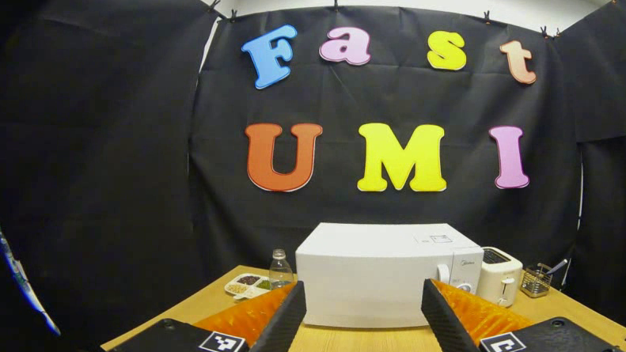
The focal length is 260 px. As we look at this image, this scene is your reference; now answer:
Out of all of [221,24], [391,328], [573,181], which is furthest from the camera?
[221,24]

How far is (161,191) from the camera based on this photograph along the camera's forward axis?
0.856 metres

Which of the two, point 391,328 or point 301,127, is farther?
point 301,127

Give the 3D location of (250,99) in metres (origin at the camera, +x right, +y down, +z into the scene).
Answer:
(-0.279, -0.363, 1.016)

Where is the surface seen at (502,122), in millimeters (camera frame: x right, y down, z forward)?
(762, -257, 803)

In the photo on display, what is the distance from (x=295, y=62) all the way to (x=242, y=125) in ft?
1.246

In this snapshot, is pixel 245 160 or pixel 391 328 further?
pixel 245 160

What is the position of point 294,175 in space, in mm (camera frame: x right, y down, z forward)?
(-70, -3, 966)

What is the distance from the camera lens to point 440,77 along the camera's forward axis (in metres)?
0.884

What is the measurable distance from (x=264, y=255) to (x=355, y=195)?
0.458m

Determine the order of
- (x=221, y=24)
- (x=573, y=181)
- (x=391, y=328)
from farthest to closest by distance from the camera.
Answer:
1. (x=221, y=24)
2. (x=573, y=181)
3. (x=391, y=328)

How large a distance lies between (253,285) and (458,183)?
837 millimetres

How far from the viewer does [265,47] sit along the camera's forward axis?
1.023 m

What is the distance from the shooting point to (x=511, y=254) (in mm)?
737

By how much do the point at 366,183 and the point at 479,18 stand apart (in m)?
1.131

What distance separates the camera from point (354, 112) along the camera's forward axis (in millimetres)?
958

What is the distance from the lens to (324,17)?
3.316ft

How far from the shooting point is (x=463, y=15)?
86.0 cm

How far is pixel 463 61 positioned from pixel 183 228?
1438mm

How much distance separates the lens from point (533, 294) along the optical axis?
441 mm

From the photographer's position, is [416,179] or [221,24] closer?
[416,179]

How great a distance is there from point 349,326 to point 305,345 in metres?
0.115

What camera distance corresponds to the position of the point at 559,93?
0.692 meters
